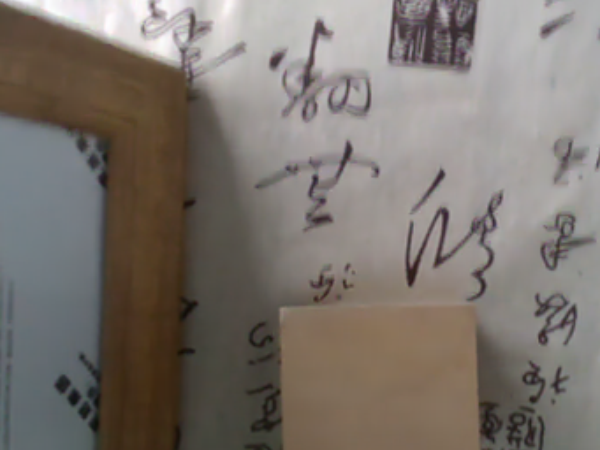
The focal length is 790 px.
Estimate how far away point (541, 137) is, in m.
0.306
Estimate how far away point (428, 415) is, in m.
0.250
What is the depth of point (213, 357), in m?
0.309
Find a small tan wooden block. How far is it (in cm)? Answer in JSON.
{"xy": [377, 359], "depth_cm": 24.9}
